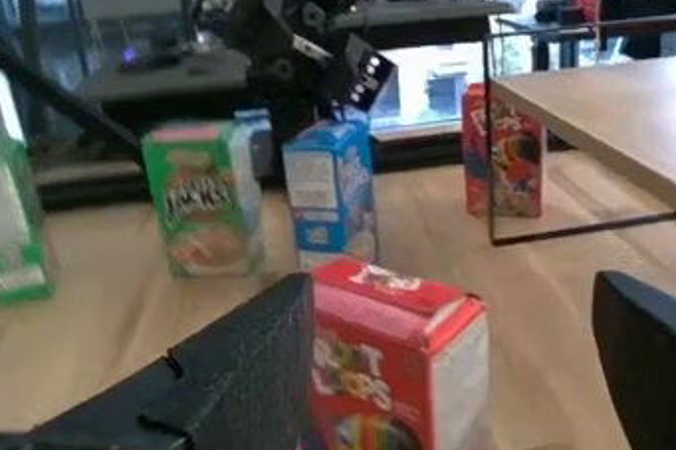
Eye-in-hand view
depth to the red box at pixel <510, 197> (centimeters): 60
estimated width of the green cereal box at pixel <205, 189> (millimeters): 83
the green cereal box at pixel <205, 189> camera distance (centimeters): 52
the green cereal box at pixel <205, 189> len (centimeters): 13
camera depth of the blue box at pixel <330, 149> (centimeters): 45
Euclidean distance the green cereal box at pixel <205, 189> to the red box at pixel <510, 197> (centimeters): 27
